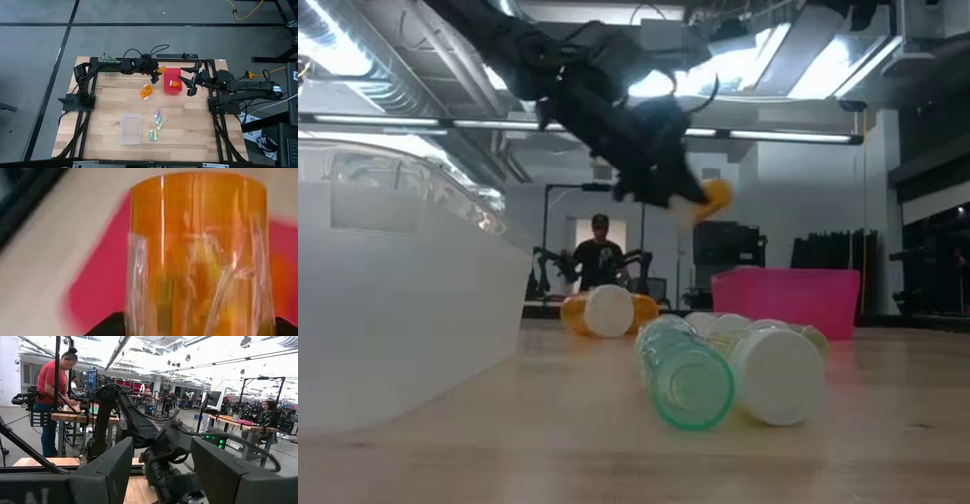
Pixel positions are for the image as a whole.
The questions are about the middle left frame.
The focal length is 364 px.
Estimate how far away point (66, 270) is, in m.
0.297
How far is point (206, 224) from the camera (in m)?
0.091
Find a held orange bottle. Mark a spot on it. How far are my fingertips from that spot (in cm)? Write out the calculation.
Where the fingertips would meet: pixel (202, 334), depth: about 11.0 cm
Held orange bottle: pixel (197, 300), depth: about 8.8 cm
Forward = object depth - fingertip depth = 8.8 - 11.0 = -2.2 cm
Right of the fingertips: about -0.3 cm
Down from the fingertips: about -1.2 cm
Straight-line distance = sqrt(forward^2 + right^2 + down^2) = sqrt((-2.2)^2 + (-0.3)^2 + (-1.2)^2) = 2.5 cm
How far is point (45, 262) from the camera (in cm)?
30.0
